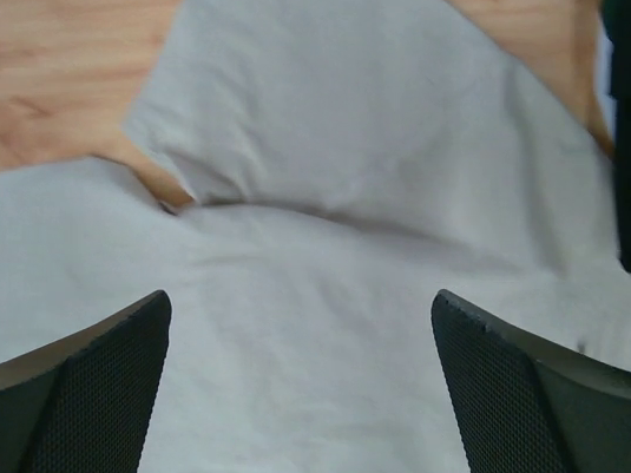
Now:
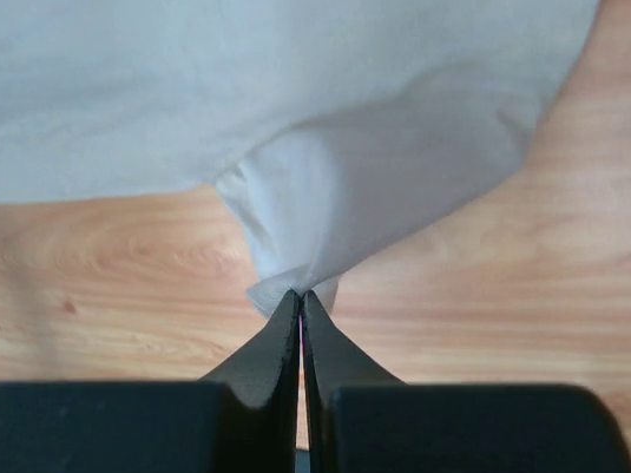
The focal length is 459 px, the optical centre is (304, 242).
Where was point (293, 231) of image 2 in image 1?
out of view
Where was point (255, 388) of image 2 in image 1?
on the gripper
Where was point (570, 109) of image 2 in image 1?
out of view
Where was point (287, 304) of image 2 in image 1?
on the gripper
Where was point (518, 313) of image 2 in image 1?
out of view
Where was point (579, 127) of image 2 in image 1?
out of view
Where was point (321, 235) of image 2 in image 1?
out of view
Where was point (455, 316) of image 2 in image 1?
out of view
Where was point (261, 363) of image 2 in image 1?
on the gripper
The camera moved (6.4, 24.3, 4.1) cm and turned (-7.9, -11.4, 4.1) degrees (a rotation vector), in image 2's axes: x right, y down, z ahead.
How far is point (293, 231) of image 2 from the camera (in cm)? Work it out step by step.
Match in image 1: out of view, so can't triangulate
Estimated depth ~ 31.4 cm
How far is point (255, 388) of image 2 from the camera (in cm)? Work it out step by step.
Match in image 1: it moves with the camera, so can't triangulate
Estimated depth ~ 7.5 cm
